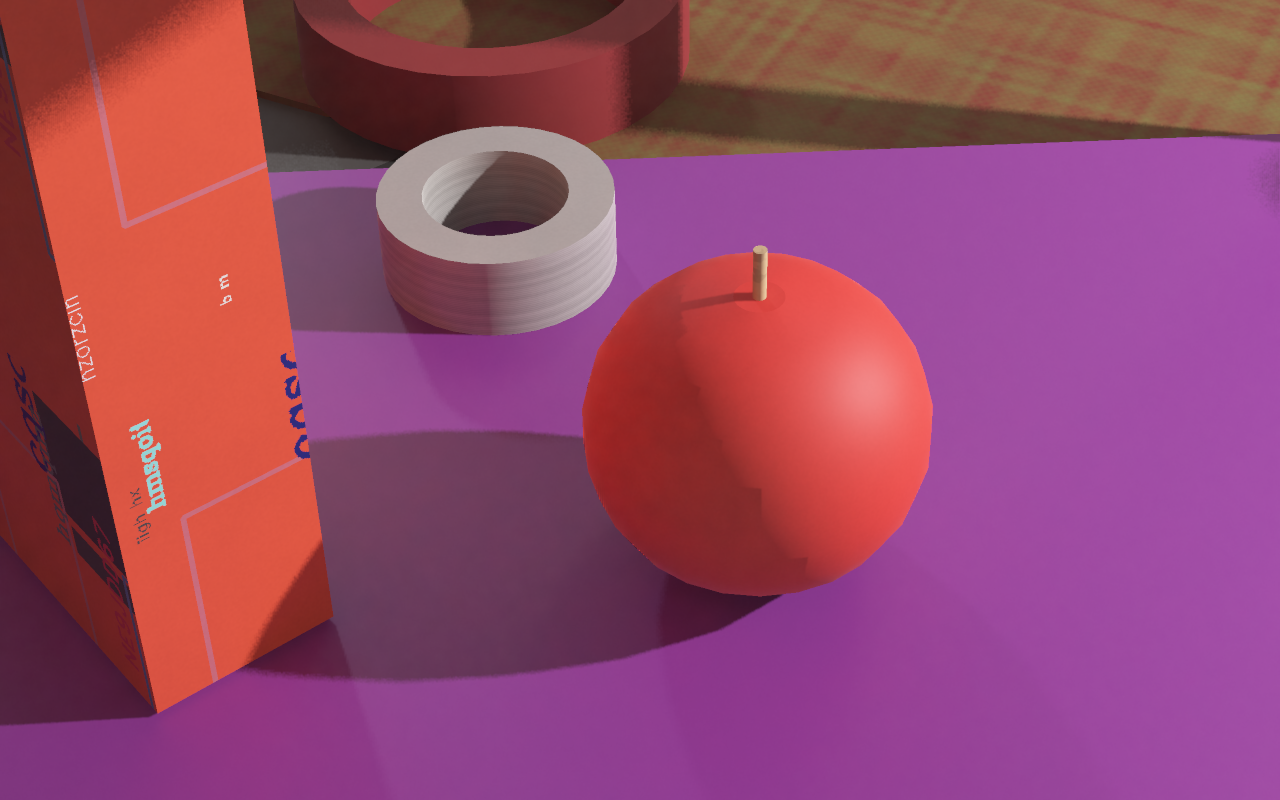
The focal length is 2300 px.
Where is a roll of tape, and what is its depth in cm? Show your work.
Pixel: (502, 266)
Edge pixels: (379, 235), (615, 225)
Size in the image = sqrt((615 - 379)**2 + (235 - 225)**2) = 236 px
True size ~ 5.0 cm
Depth = focal length * true size / size in the image = 2300 * 5.0 / 236 = 48.7 cm
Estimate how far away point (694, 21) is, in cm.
61.2
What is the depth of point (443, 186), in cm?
51.0
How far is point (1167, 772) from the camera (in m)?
0.396
